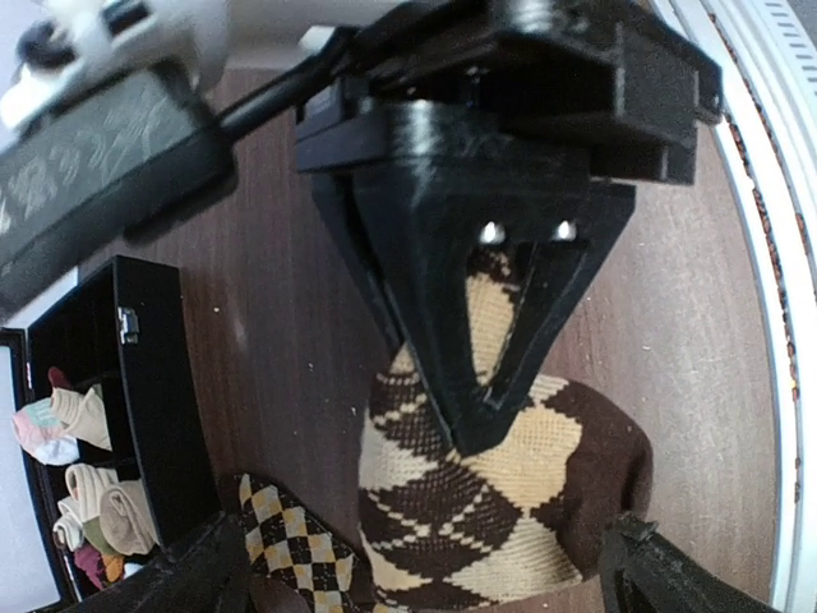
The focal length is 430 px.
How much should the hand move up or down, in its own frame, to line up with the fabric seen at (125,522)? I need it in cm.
In gripper coordinates, the vertical correction needed to align with the fabric seen at (125,522) is 19.3 cm down.
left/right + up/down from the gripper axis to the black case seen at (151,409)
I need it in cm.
The in-plane displacement from the gripper axis to the black case seen at (151,409) amounts to 22.3 cm to the left and 10.4 cm down.
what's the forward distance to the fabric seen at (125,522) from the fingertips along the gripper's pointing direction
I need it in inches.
4.8 in forward.
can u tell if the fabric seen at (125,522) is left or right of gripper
Left, I think.
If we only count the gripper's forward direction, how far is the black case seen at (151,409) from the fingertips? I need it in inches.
About 7.0 in, forward only.
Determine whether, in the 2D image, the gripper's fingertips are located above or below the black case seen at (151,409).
In the 2D image, the gripper's fingertips are below the black case seen at (151,409).
